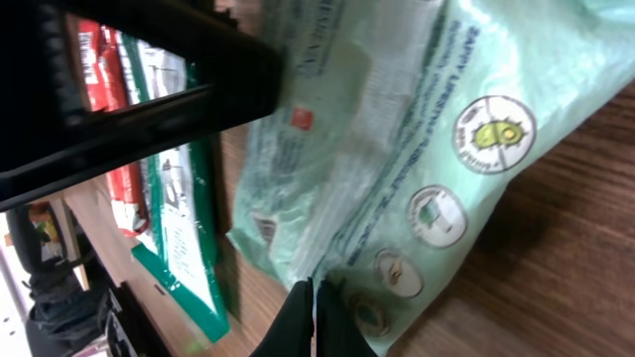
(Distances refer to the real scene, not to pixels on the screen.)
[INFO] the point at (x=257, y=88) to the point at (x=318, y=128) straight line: 22 mm.
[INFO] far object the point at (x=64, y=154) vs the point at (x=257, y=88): The point at (x=257, y=88).
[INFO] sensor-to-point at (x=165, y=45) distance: 72 mm.
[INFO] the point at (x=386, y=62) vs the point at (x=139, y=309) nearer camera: The point at (x=386, y=62).
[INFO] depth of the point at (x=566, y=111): 51 mm.
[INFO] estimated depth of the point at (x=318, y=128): 90 mm.
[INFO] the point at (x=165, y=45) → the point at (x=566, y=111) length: 79 mm.
